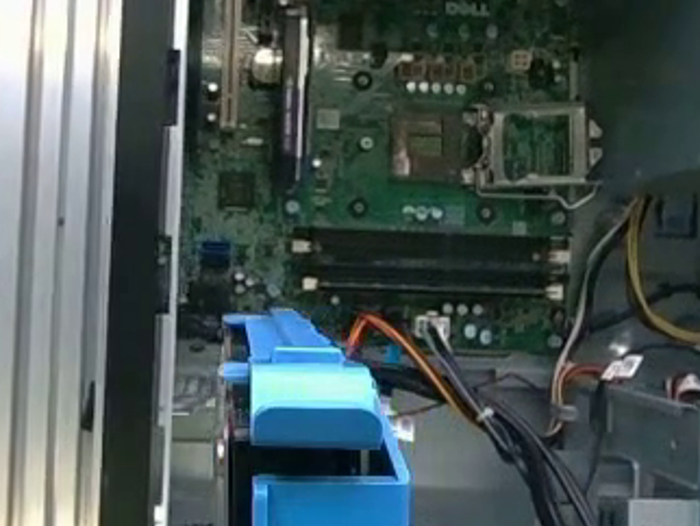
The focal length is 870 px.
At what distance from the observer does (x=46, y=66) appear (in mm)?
499

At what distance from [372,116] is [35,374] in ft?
0.823

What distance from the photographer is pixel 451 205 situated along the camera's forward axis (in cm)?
51.6

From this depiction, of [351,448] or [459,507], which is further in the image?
[459,507]

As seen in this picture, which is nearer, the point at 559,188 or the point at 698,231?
the point at 559,188

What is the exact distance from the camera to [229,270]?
1.616 feet

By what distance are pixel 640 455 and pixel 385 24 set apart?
10.69 inches

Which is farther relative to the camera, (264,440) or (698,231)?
(698,231)

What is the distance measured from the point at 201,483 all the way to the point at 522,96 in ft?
0.971

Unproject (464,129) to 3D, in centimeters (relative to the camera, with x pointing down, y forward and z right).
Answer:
(-7.9, 51.8, 6.6)

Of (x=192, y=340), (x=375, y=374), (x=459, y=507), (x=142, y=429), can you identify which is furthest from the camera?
(x=459, y=507)

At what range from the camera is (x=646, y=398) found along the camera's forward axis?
0.421 m

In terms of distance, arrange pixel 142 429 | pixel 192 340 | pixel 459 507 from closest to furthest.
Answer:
pixel 142 429, pixel 192 340, pixel 459 507

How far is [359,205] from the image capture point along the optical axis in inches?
19.98

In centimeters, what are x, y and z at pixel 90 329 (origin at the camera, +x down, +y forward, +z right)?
(4.0, 50.4, -15.6)

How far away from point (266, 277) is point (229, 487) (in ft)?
1.242

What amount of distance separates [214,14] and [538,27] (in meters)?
0.193

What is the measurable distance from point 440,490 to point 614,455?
11.1 centimetres

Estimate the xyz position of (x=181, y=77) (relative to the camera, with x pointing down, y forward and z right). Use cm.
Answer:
(-7.5, 34.3, -6.8)

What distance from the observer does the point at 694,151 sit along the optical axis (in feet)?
1.351

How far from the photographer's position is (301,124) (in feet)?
1.418

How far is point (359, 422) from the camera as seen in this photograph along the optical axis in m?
0.115

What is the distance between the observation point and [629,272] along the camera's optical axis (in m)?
0.506
